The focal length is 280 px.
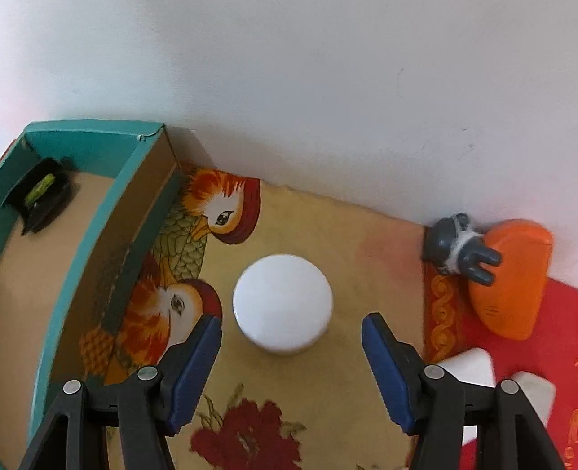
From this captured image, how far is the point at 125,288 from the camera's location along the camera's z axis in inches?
5.94

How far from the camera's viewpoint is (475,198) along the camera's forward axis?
159 millimetres

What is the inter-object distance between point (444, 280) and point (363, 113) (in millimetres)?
120

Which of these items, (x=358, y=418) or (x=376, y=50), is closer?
(x=376, y=50)

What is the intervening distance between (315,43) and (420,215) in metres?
0.142

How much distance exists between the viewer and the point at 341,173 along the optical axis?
0.606 ft

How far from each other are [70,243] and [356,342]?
21.5 cm

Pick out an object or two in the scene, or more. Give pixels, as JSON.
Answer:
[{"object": "black case", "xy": [40, 198]}, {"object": "box", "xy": [81, 277]}]

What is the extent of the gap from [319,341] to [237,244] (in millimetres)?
77

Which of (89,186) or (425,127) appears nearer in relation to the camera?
(425,127)

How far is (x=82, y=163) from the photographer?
0.189 meters

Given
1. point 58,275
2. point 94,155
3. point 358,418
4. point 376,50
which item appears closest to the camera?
point 376,50

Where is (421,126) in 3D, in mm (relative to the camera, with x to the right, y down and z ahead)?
(72, -60, 132)

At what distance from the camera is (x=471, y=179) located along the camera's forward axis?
147 mm

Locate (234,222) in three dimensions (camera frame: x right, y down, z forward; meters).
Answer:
(-0.036, -0.009, 0.182)

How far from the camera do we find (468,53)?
3.40 inches

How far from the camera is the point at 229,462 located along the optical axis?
0.368 feet

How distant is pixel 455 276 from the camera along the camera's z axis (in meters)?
0.167
